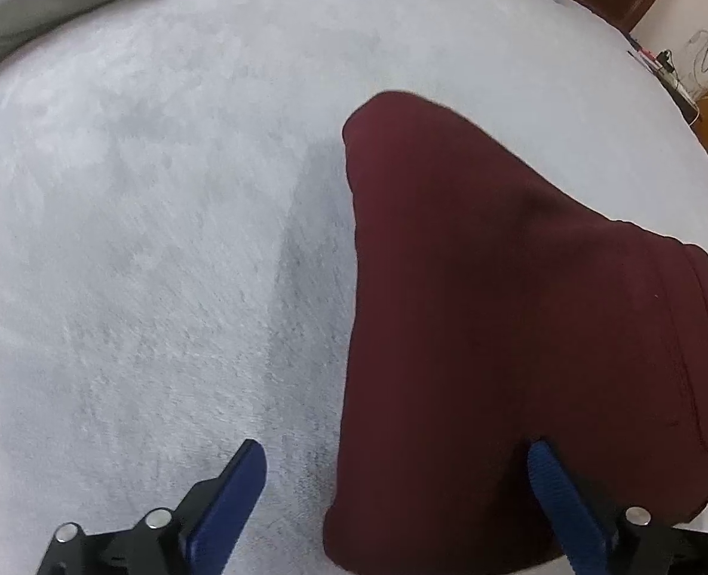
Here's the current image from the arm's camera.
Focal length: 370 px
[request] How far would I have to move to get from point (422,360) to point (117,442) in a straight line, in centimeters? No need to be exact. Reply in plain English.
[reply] Around 12 centimeters.
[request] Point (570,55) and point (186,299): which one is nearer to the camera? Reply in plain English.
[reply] Closer: point (186,299)
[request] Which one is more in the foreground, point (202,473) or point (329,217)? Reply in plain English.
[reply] Point (202,473), by the look of it.
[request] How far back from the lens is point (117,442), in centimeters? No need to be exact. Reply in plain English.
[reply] Point (117,442) sits about 11 centimeters away.
